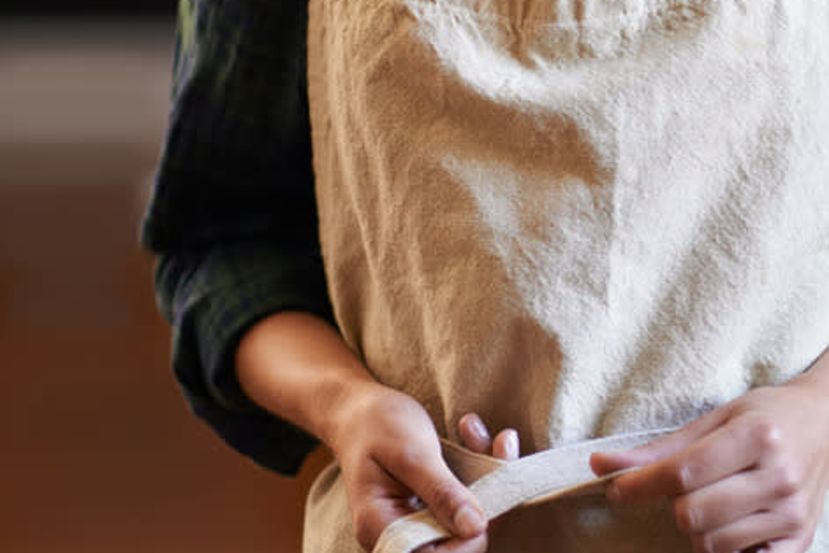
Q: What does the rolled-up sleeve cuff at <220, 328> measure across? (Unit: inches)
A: 4.8 in
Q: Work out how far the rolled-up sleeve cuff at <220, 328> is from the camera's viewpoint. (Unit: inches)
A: 46.6 in
